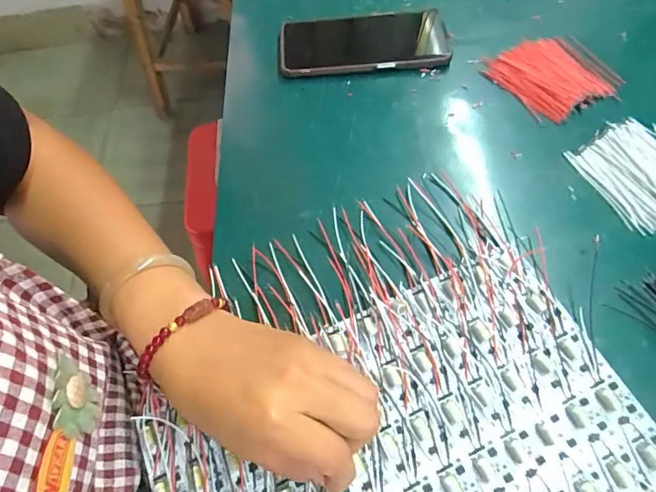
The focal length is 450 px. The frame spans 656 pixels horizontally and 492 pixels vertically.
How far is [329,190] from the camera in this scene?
0.37m

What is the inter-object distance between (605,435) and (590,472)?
25 mm

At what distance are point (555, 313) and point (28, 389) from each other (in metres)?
0.30

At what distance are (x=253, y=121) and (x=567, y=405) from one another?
34.7 cm

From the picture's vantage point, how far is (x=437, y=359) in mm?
296

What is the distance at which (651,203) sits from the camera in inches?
13.07

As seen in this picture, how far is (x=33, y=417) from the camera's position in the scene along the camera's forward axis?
0.610 feet

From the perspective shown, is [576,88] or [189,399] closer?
[189,399]

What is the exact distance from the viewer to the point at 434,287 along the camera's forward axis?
321 millimetres

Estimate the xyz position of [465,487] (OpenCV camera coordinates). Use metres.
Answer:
(0.081, 0.142, 0.262)

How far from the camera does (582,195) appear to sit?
34.9cm

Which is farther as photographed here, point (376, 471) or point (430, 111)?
point (430, 111)

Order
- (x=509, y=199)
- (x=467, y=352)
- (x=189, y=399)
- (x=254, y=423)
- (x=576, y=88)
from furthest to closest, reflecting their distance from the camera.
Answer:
(x=576, y=88)
(x=509, y=199)
(x=467, y=352)
(x=189, y=399)
(x=254, y=423)

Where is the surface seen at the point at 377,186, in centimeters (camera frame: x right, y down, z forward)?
(4.1, -4.9, 36.8)

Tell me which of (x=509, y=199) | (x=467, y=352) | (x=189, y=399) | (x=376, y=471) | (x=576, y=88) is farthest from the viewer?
(x=576, y=88)

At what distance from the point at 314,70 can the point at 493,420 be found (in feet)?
1.09

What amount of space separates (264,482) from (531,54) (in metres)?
0.42

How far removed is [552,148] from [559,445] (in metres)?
0.23

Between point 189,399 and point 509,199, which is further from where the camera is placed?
point 509,199

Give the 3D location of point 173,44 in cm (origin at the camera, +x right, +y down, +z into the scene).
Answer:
(-54.9, -71.6, 158.5)

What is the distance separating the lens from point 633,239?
1.080ft

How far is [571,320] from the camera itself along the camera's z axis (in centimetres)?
30.2

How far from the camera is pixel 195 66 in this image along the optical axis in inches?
49.96
